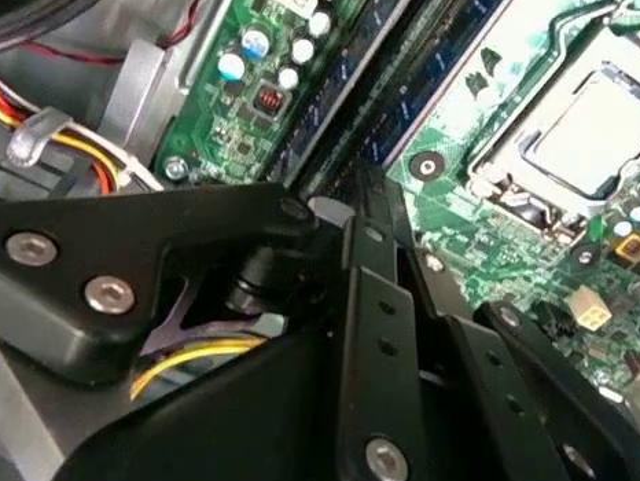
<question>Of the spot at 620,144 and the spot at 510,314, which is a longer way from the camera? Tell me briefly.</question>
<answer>The spot at 620,144.</answer>
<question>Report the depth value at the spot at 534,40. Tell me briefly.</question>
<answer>About 160 mm from the camera.</answer>
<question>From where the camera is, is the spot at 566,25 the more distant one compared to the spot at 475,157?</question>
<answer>No</answer>
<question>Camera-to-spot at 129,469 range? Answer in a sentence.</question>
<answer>The spot at 129,469 sits about 58 mm away.</answer>
